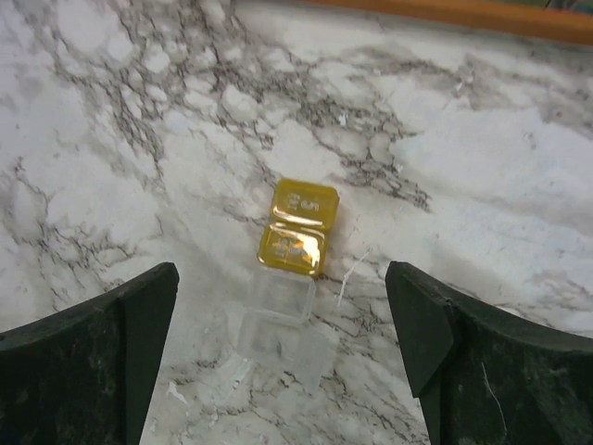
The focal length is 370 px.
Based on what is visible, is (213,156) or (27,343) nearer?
(27,343)

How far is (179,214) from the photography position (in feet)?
0.896

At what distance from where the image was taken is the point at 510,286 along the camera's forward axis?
0.732 feet

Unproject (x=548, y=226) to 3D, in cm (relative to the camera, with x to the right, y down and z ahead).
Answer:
(15.8, 0.2, 22.8)

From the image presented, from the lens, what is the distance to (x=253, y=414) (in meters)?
0.231

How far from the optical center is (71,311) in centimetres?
9.4

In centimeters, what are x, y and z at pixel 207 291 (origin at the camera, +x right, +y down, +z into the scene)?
(-6.4, 4.7, 25.5)

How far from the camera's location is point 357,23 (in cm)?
28.7

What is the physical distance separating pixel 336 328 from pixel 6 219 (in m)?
0.284

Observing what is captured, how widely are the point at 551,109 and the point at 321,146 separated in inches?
6.24

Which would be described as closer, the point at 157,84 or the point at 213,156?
the point at 213,156

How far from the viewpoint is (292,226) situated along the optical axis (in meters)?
0.231

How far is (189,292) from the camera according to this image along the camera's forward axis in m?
0.257

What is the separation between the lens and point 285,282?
0.246 meters

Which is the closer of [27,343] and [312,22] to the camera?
[27,343]

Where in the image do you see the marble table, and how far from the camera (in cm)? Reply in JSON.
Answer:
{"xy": [482, 167], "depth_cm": 24.4}

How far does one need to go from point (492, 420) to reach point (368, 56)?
26.6 centimetres

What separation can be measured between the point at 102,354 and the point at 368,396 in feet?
0.579
